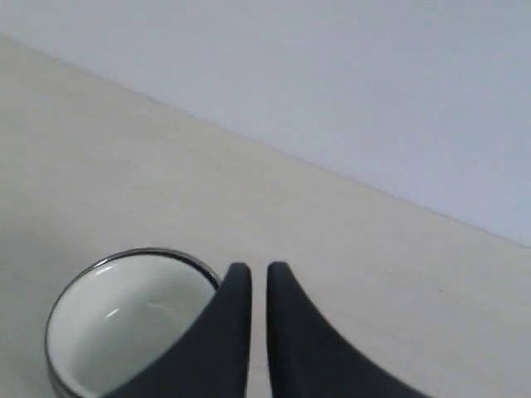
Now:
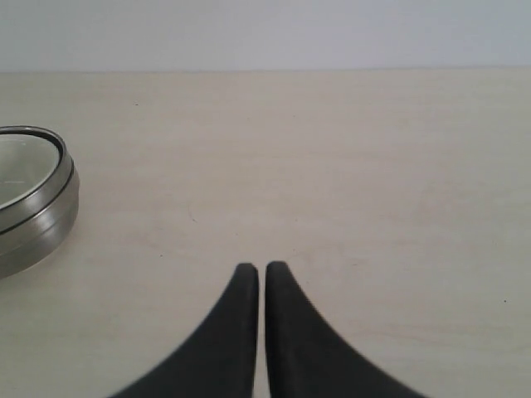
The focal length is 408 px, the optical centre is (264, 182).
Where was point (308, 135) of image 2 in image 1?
[472, 338]
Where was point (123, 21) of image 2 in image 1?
[307, 119]
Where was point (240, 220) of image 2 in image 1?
out of view
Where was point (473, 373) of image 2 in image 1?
out of view
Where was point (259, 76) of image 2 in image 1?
[421, 217]
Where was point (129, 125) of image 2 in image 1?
[284, 241]
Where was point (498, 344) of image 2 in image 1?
out of view
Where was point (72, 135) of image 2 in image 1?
[230, 233]
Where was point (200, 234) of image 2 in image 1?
out of view
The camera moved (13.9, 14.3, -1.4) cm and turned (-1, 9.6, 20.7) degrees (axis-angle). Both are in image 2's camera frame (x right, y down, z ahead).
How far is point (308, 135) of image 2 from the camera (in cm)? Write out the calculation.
Same point in image 1: (472, 338)
Lens distortion: small
With the camera's turn undone = (472, 338) rotated by (1, -9.6, -20.7) degrees = (428, 254)
Parallax in x = 428 - 308 = 120 px
Pixels from centre = 428 - 264 = 164 px
Depth = (focal length × move right - pixels from centre × move ahead) / parallax = (408 × 13.9 - 164 × (-1.4)) / 120 = (5671.2 - (-229.6)) / 120 = 5900.8 / 120 = 49.2 cm
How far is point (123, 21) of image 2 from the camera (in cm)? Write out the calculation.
Same point in image 1: (307, 119)
Lens distortion: small
With the camera's turn undone = (307, 119) rotated by (1, -9.6, -20.7) degrees = (214, 113)
Parallax in y = 113 - 21 = 92 px
Pixels from centre = 113 - 182 = -69 px
Depth = (focal length × move down - pixels from centre × move ahead) / parallax = (408 × 14.3 - (-69) × (-1.4)) / 92 = (5834.4 - 96.6) / 92 = 5737.8 / 92 = 62.4 cm
